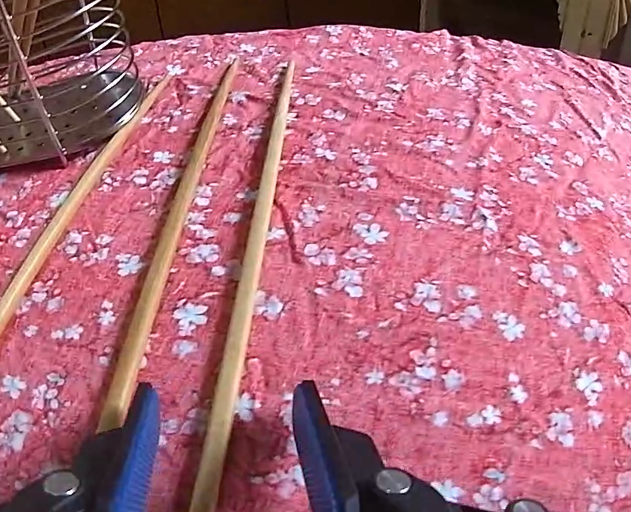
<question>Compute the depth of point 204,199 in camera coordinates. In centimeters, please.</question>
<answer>about 19.0 cm</answer>
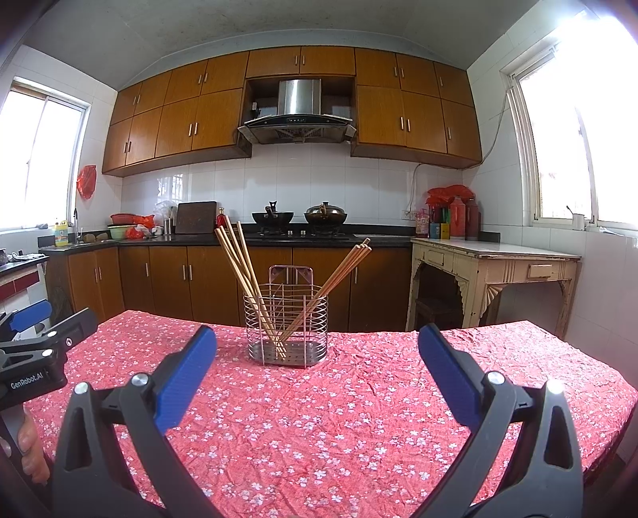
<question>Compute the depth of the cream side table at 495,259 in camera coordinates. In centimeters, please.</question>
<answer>about 71.7 cm</answer>
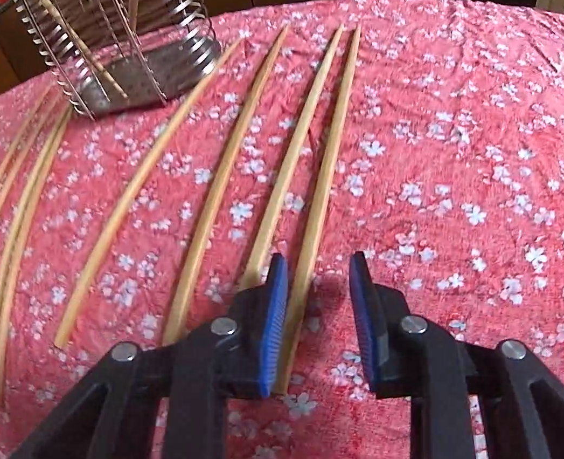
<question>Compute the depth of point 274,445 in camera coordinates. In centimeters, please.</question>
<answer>about 10.6 cm</answer>
